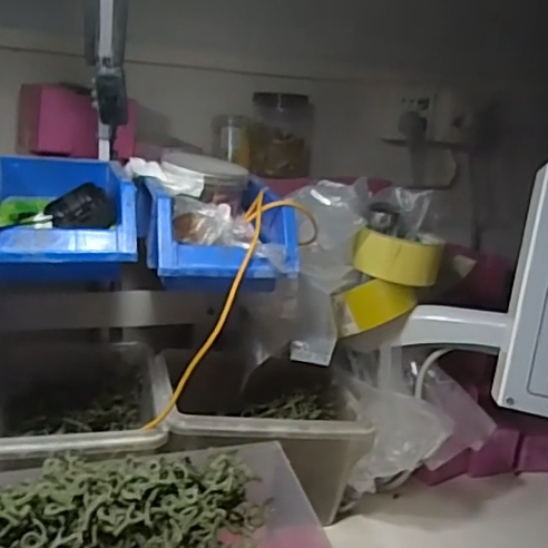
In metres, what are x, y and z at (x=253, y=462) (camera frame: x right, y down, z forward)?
(-0.018, 0.163, 0.538)

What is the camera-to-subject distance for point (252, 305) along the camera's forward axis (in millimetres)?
628

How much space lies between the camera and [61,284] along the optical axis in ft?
2.113

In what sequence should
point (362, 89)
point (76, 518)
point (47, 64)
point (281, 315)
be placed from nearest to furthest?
point (76, 518)
point (281, 315)
point (47, 64)
point (362, 89)

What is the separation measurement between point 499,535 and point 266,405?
0.888ft

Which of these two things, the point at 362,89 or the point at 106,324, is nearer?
the point at 106,324

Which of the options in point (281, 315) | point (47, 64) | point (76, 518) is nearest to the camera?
point (76, 518)

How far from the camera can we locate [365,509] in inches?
25.31

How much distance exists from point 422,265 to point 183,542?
33.7cm

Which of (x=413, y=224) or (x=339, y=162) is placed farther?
(x=339, y=162)

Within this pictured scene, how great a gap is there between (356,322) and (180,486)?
253 millimetres

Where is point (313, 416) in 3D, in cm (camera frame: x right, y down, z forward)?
(4.1, 14.8, 64.5)

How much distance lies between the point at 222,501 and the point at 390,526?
0.250 metres

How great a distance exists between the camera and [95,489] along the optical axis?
40.8 cm

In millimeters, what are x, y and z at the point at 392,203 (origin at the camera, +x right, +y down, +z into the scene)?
(123, -73, 635)

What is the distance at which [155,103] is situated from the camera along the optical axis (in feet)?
2.865

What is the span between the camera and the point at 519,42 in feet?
3.347

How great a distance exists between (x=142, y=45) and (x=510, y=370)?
25.32 inches

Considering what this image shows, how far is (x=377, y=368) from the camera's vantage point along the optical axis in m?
0.647

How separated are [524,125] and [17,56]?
0.859m

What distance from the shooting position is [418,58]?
968 mm

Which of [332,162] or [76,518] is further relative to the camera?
[332,162]

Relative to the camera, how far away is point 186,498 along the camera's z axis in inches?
16.68
